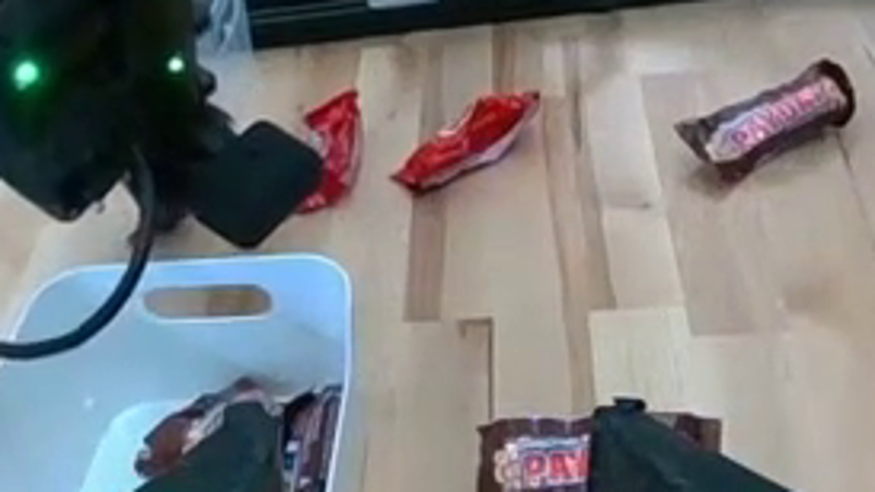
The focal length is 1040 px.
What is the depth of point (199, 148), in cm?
49.4
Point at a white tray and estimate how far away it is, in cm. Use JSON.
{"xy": [39, 471], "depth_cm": 42.5}
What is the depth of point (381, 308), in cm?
50.8
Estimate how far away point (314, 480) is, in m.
0.393
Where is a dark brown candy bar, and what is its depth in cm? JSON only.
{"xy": [736, 135], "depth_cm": 53.0}
